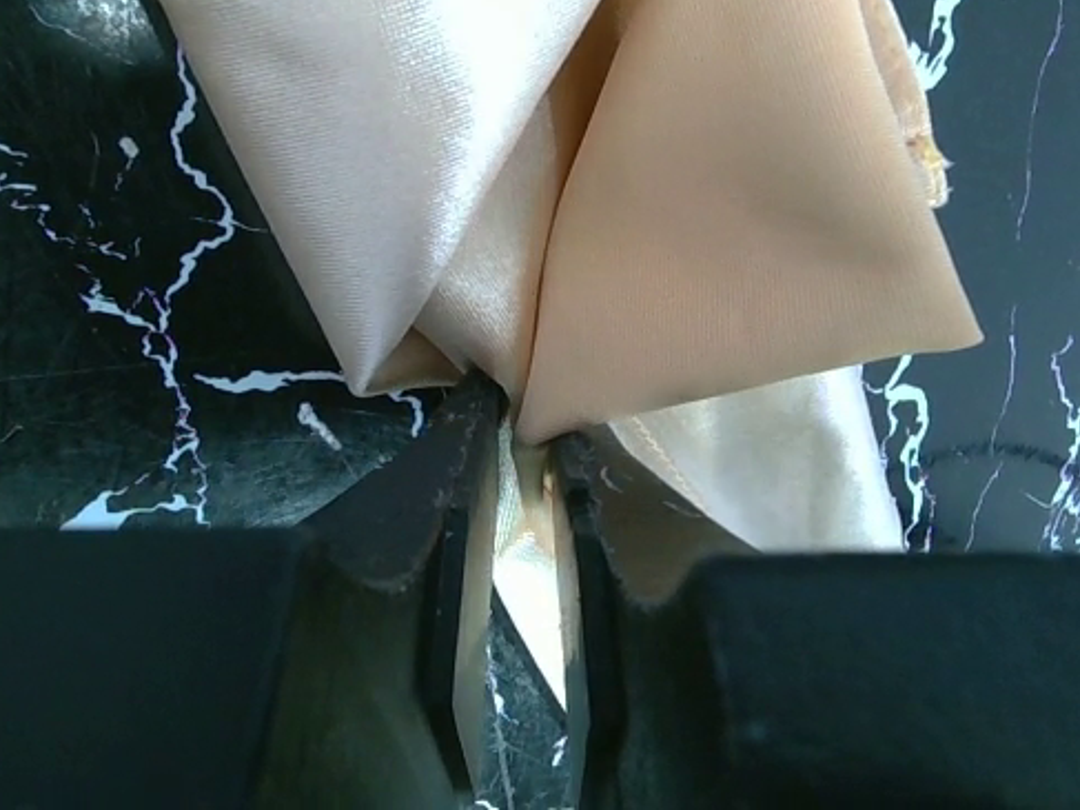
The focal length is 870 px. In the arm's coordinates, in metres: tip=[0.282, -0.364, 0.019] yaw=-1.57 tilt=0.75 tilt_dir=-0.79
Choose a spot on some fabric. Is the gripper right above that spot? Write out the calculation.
Fabric: at (537, 23)
Spot straight below the gripper: (504, 380)
Error right in the image: about -0.007 m (measured in the arm's xy plane; from this camera angle, the point appears right of the landing spot)
Error up in the image: about 0.063 m
Image right, in the arm's axes = (cos(yaw), sin(yaw)) = (cos(-1.57), sin(-1.57)) = (0.001, -1.000)
Image up, in the arm's axes = (-sin(yaw), cos(yaw)) = (1.000, 0.001)
Move = error right * image right + error up * image up = -0.007 * (0.001, -1.000) + 0.063 * (1.000, 0.001) = (0.063, 0.007) m
Goal = tip + move = (0.282, -0.364) + (0.063, 0.007) = (0.345, -0.357) m
Distance to move = sqrt(0.063^2 + 0.007^2) = 0.063 m
Lined up (within 0.02 m)? 0.063 >= 0.02, so no
